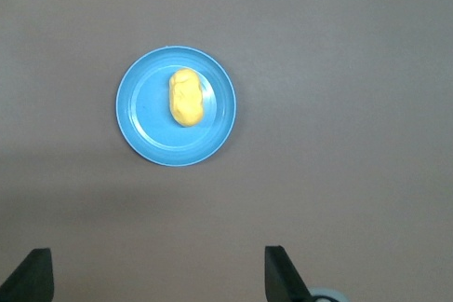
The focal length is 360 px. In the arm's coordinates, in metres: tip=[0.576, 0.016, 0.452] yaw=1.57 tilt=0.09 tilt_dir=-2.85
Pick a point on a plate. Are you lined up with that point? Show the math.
Plate: pixel (171, 144)
Where the gripper would land: (180, 149)
Gap right in the picture ≈ -0.015 m
Gap up in the picture ≈ 0.009 m
Picture right, in the arm's axes = (cos(yaw), sin(yaw)) = (cos(1.57), sin(1.57)) = (0.001, 1.000)
Picture up, in the arm's axes = (-sin(yaw), cos(yaw)) = (-1.000, 0.001)
Move = gap right × picture right + gap up × picture up = -0.015 × (0.001, 1.000) + 0.009 × (-1.000, 0.001) = (-0.009, -0.015) m
New position = tip + move = (0.576, 0.016) + (-0.009, -0.015) = (0.567, 0.001) m
Distance to move = √((-0.009)² + (-0.015)²) = 0.017 m
Lined up (within 0.02 m)? 0.017 < 0.02, so yes
